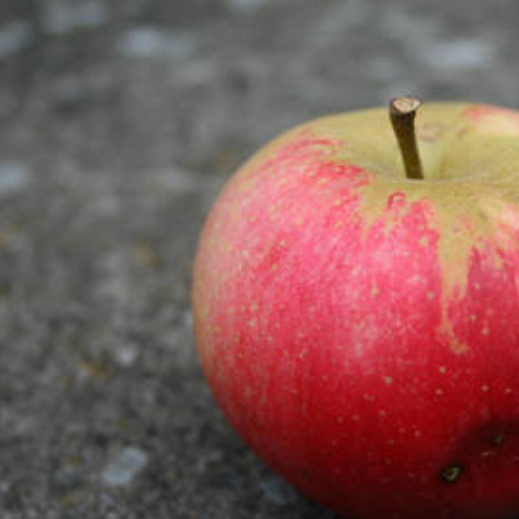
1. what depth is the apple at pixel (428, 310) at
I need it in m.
roughly 0.206 m
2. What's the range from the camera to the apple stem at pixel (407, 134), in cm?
roughly 22.1 cm
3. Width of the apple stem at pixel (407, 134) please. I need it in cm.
roughly 0.3 cm
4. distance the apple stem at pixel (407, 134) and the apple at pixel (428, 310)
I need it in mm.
roughly 32 mm
